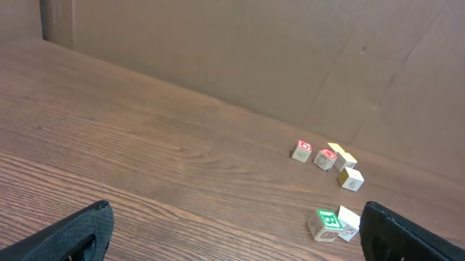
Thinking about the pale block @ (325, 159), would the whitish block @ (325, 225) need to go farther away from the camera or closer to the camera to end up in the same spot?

Farther

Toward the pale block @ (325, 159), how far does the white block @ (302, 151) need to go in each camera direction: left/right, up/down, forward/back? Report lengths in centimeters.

Right: 4.7 cm, down: 1.8 cm and forward: 0.4 cm

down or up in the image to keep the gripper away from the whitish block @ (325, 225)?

Up

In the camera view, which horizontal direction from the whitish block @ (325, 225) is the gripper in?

Left

